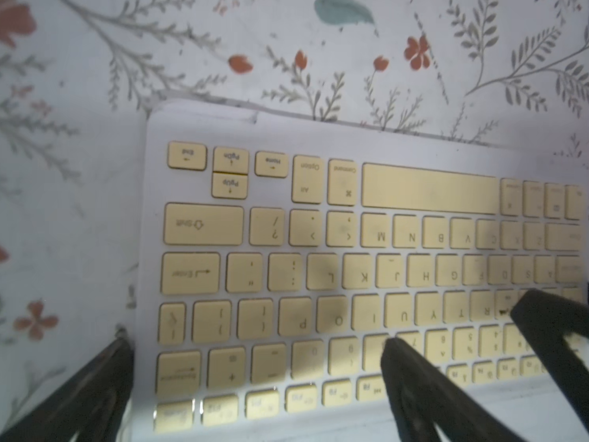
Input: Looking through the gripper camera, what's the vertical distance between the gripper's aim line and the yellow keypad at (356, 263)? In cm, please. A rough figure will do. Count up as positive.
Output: +2
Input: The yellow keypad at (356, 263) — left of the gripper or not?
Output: no
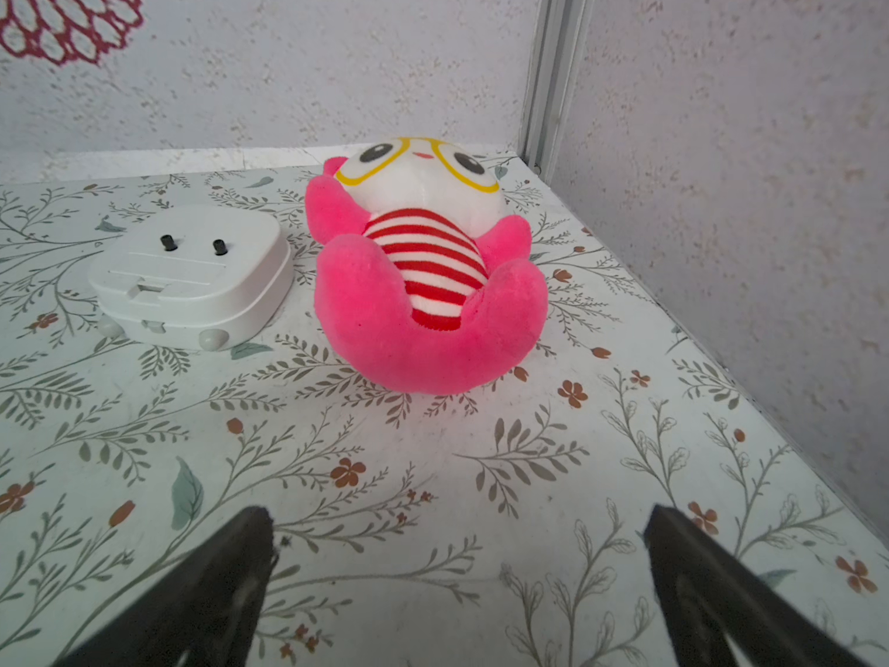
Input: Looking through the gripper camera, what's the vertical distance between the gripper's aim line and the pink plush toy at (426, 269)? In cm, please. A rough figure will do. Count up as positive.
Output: +2
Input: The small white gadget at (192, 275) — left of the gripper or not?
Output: yes
